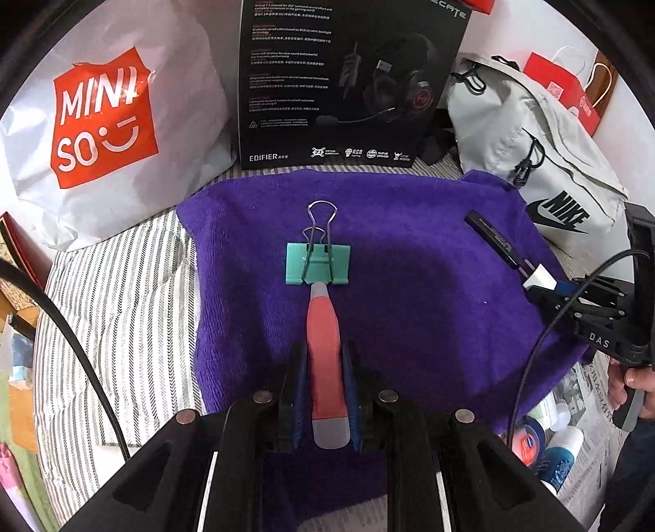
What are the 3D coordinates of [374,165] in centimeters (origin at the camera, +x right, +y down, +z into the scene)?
(6.0, -14.1, 26.9)

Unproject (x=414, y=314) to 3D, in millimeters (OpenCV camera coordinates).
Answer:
(63, 21, 165)

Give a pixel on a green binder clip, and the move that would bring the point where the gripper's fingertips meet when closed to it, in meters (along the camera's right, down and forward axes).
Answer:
(318,263), offset (-0.003, -0.048, 0.030)

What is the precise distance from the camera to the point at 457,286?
0.604 feet

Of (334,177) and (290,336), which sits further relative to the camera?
(334,177)

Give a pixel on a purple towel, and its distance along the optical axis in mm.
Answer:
[409,319], 163 mm

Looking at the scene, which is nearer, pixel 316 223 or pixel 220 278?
pixel 220 278

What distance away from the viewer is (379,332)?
155mm

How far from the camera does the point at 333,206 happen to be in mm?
193

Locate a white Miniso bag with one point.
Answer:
(107, 135)

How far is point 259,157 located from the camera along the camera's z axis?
224 millimetres

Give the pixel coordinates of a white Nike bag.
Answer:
[545, 164]

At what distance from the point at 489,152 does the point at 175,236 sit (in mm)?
349

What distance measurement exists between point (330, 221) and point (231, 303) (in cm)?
10.6

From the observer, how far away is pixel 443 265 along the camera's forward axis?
194 millimetres

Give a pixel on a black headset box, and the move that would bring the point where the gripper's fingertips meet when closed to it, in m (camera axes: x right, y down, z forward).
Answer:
[348, 82], offset (0.023, -0.218, 0.042)

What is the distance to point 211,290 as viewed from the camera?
0.12 metres

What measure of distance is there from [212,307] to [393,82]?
9.74 inches

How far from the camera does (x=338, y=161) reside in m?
0.25

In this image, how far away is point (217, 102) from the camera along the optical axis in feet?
0.50

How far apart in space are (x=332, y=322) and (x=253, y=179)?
121 mm

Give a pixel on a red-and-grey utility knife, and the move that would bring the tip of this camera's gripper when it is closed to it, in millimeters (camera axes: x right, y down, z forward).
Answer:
[326,356], offset (1, -1, -16)

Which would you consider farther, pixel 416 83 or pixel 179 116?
pixel 416 83
